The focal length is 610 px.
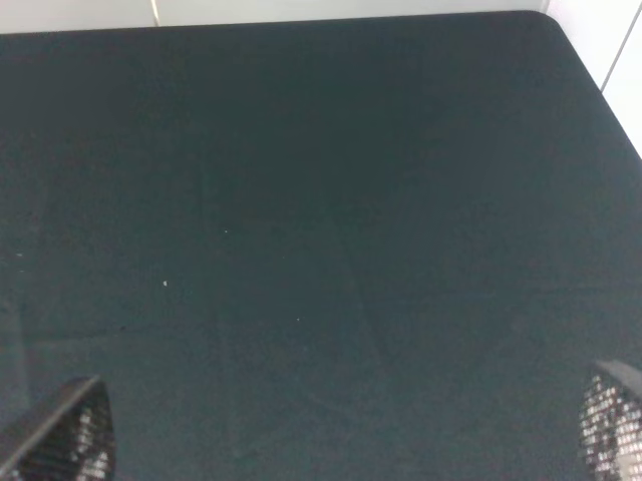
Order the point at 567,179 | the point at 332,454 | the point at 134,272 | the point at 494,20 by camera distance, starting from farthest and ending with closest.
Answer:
the point at 494,20, the point at 567,179, the point at 134,272, the point at 332,454

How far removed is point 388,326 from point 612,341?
0.495ft

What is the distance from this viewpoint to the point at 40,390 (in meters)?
0.379

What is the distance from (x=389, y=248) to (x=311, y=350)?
106 millimetres

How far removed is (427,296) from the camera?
43.4 cm

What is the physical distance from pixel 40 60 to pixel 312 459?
465mm

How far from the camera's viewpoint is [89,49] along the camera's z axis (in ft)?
1.992

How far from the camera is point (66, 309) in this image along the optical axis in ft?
1.368

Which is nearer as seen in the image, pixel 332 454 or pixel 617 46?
pixel 332 454

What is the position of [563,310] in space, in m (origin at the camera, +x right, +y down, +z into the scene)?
(0.168, 0.048, 0.432)

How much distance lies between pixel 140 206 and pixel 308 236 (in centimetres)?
13.4

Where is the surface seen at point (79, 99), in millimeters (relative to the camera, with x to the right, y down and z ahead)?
(-220, -128, 558)

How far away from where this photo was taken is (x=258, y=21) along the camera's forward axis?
66.5 cm

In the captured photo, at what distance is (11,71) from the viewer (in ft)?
1.902

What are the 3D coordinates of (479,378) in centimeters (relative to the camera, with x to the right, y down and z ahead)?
(10.1, 8.8, 39.5)

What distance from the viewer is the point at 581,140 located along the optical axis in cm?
54.9

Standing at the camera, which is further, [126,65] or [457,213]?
[126,65]

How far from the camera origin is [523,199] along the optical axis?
1.638ft

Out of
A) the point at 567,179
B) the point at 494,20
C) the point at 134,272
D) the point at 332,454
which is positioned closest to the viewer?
the point at 332,454

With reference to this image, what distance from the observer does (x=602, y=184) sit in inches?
20.24

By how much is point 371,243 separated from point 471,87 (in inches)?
8.85

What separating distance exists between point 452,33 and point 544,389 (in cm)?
40.9
